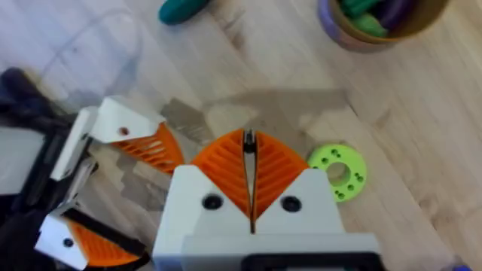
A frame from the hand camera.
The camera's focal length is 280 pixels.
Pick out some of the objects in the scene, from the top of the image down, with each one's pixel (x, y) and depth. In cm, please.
- dark green object: [367, 22]; 38.2 cm
- lime green ring: [353, 181]; 41.7 cm

